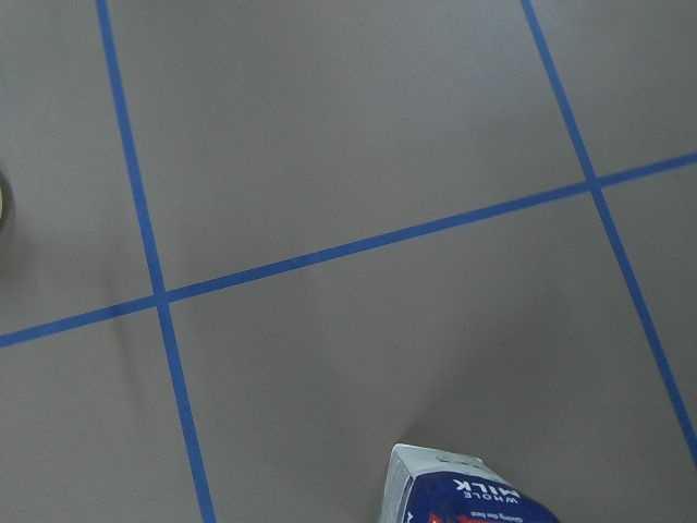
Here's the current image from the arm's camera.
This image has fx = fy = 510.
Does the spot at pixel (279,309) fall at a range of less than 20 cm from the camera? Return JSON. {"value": false}
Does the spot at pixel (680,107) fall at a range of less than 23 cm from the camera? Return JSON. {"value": false}
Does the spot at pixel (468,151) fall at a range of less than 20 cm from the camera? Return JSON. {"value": false}
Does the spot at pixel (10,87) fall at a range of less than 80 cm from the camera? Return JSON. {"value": true}
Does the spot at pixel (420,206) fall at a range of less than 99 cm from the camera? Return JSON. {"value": true}
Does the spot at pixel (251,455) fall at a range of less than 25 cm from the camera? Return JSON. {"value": false}
